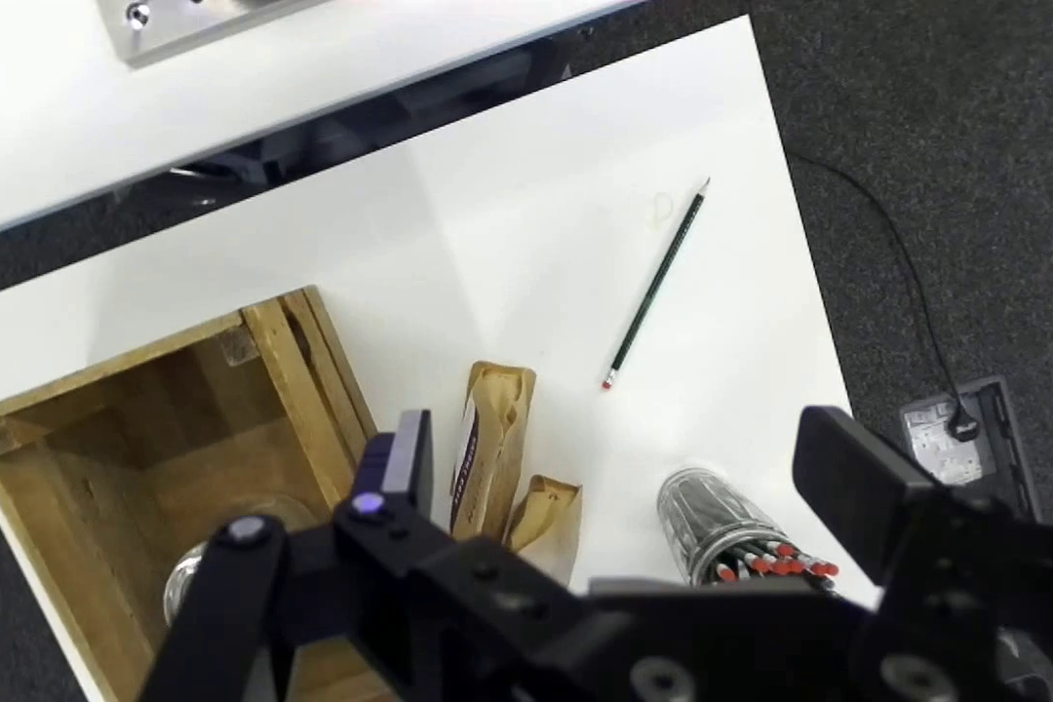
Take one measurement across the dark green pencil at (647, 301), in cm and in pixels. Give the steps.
True size ~ 18.9 cm
Edge pixels: (604, 388), (708, 179)
Size in pixels = sqrt((708 - 604)**2 + (388 - 179)**2) = 233 px
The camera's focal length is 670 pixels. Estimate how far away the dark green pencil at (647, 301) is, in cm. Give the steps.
Depth = focal length * true size / size in pixels = 670 * 18.9 / 233 = 54.3 cm
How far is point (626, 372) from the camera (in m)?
0.564
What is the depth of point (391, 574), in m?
0.096
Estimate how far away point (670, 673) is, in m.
0.070
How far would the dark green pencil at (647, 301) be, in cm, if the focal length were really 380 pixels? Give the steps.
Depth = focal length * true size / size in pixels = 380 * 18.9 / 233 = 30.8 cm
